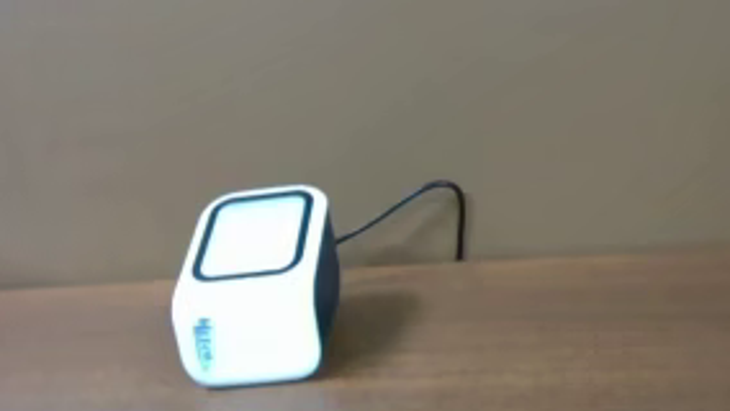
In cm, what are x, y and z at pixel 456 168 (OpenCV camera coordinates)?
(6.9, -2.7, 61.5)

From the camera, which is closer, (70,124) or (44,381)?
(44,381)

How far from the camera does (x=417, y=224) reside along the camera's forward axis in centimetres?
64.2

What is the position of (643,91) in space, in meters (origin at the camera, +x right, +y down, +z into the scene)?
(0.190, -0.078, 0.556)

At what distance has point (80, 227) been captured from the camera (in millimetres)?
726

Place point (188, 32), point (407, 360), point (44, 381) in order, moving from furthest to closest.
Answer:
point (188, 32) > point (44, 381) > point (407, 360)

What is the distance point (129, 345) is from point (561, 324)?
1.003ft

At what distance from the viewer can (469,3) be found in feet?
1.86

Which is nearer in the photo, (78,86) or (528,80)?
(528,80)

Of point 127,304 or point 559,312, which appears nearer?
point 559,312

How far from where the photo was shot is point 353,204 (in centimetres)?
65.0

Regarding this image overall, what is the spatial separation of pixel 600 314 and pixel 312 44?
0.27 metres

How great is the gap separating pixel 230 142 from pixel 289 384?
21.9 cm

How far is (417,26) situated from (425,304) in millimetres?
190

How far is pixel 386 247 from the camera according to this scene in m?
0.66

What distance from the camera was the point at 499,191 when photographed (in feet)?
2.01

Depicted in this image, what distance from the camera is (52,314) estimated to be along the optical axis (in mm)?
690

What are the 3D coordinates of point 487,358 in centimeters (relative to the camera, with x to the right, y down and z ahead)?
(7.5, 9.3, 49.5)

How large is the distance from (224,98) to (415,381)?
0.896 ft

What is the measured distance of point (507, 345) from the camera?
1.653ft

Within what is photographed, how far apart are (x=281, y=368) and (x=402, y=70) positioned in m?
0.23

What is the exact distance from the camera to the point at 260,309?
1.642 ft

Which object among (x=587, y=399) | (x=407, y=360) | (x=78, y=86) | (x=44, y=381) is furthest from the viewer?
(x=78, y=86)
